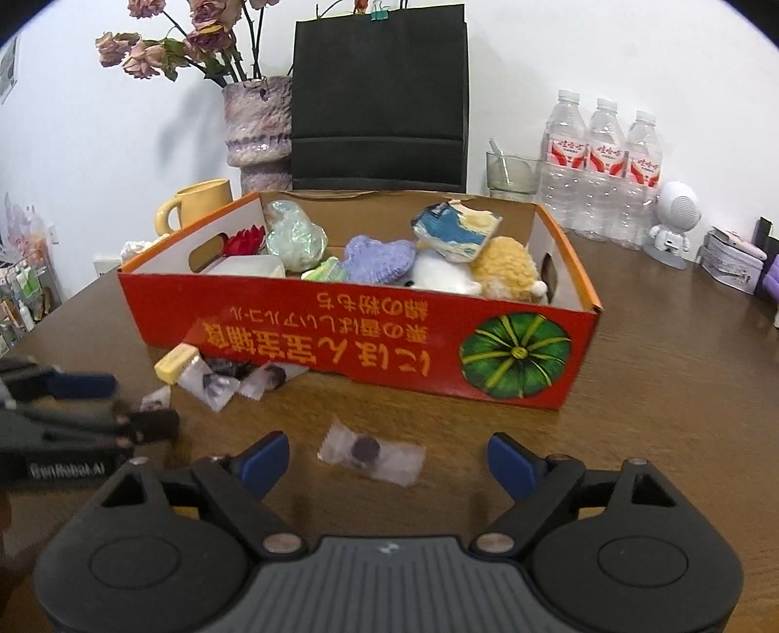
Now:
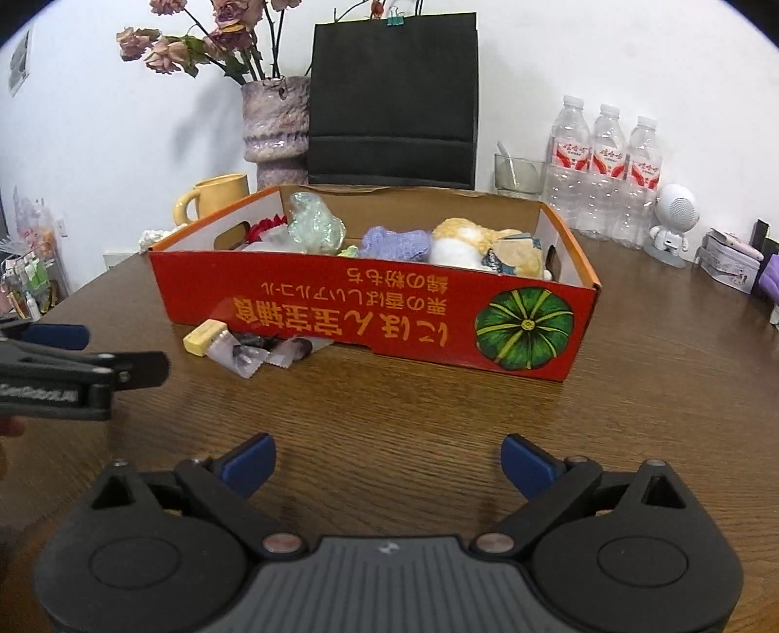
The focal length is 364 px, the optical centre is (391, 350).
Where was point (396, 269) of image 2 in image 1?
[370, 294]
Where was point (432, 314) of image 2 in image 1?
[411, 342]
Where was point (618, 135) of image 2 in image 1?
[615, 131]
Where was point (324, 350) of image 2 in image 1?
[299, 378]
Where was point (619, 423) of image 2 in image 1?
[618, 456]
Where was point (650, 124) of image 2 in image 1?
[649, 119]
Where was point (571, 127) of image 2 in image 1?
[567, 123]
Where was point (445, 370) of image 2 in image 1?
[428, 399]
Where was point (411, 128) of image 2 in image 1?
[397, 127]
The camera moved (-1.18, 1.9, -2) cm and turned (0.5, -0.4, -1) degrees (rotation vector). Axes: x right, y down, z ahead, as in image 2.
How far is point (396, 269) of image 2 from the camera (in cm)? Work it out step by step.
Match in image 1: (370, 294)
Lens distortion: small
Corrected for the turn = (370, 294) rotated by (-0.5, 0.4, 1) degrees = (374, 297)
Parallax in y = 297 - 269 = 28 px
Pixels from centre = 297 - 350 = -53 px
Depth = (focal length × move down - pixels from centre × move ahead) / parallax = (364 × 1.9 - (-53) × (-2)) / 28 = (691.6 - 106) / 28 = 585.6 / 28 = 20.9 cm
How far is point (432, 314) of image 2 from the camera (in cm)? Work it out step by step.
Match in image 1: (411, 342)
Lens distortion: small
Corrected for the turn = (411, 342) rotated by (-0.5, 0.4, 1) degrees = (414, 346)
Parallax in y = 346 - 314 = 32 px
Pixels from centre = 346 - 350 = -4 px
Depth = (focal length × move down - pixels from centre × move ahead) / parallax = (364 × 1.9 - (-4) × (-2)) / 32 = (691.6 - 8) / 32 = 683.6 / 32 = 21.4 cm
